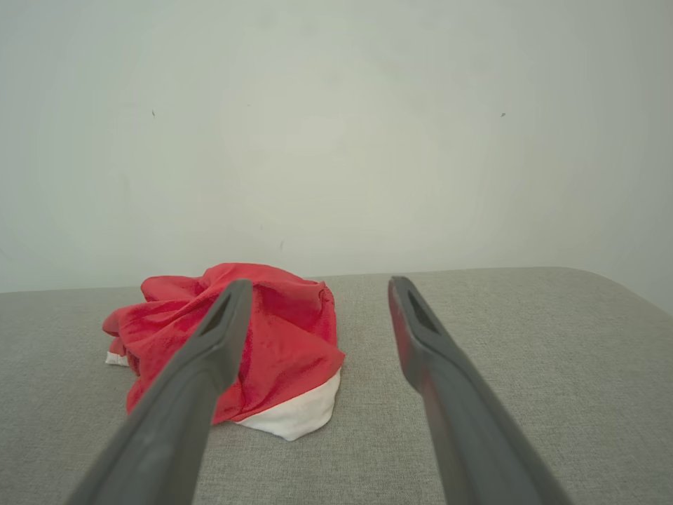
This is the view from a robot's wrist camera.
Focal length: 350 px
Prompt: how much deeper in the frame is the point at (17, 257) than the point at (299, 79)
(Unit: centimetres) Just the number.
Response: 11.6

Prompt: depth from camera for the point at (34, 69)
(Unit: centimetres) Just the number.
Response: 58.9

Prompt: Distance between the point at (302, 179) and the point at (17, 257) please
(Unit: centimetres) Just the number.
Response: 63.1

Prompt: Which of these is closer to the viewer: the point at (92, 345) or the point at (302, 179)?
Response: point at (92, 345)

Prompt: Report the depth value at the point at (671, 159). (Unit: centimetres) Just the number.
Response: 59.2

